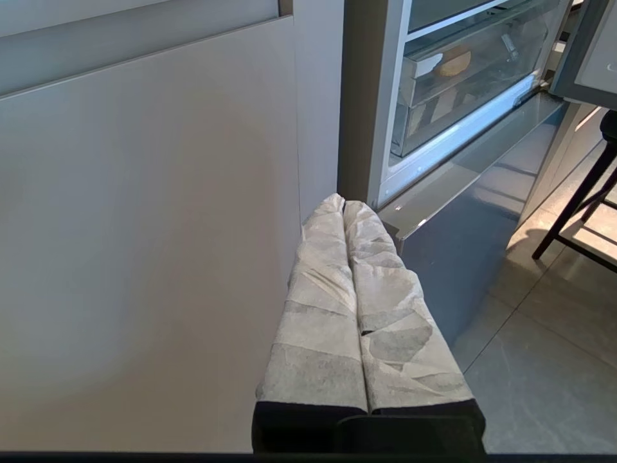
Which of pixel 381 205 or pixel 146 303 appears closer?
pixel 146 303

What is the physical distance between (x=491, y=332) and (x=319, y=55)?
122.1 centimetres

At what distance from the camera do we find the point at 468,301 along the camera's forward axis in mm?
1115

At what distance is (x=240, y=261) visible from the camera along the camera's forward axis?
0.466 metres

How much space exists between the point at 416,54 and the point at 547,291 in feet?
4.163

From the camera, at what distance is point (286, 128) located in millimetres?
417

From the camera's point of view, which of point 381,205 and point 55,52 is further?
point 381,205

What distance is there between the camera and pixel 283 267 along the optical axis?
0.531 m

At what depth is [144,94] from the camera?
297mm

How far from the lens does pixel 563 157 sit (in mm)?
1574

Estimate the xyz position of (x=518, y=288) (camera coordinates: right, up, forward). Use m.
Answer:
(0.729, -0.199, 1.487)

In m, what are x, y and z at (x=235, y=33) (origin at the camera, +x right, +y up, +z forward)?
(-0.057, 0.152, 0.326)

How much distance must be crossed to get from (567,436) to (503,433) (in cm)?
17.0

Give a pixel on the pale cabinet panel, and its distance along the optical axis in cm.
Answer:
(87, 244), 31.8 cm

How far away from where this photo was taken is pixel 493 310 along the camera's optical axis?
1.424 m

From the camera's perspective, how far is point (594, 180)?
134.1cm

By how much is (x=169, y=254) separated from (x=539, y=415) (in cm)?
120.3

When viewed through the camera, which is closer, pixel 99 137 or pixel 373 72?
pixel 99 137
